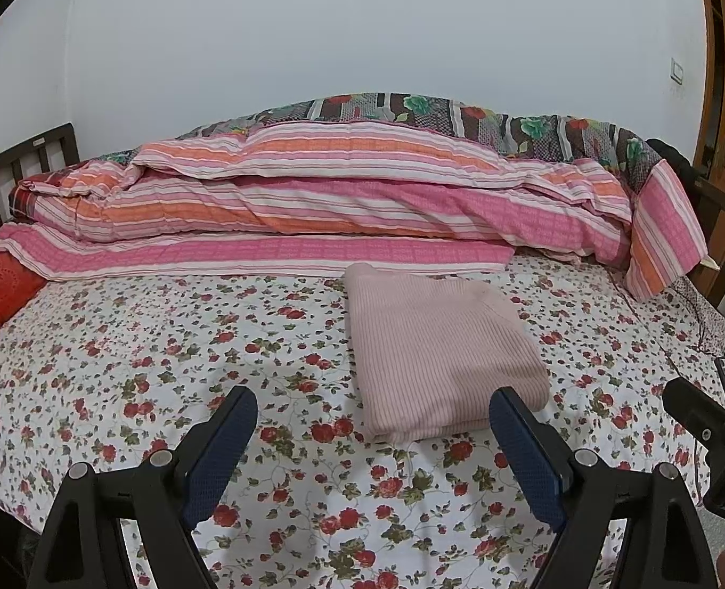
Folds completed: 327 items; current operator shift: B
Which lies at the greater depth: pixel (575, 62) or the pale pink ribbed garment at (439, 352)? Pixel (575, 62)
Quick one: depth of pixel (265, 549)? Approx. 207mm
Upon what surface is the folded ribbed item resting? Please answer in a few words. A bed with a floral sheet
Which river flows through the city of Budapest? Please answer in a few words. The Danube River
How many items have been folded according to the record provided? According to the record, 327 items have been folded.
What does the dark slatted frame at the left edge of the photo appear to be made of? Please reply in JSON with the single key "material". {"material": "wood"}
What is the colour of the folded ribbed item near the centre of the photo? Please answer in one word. Pink
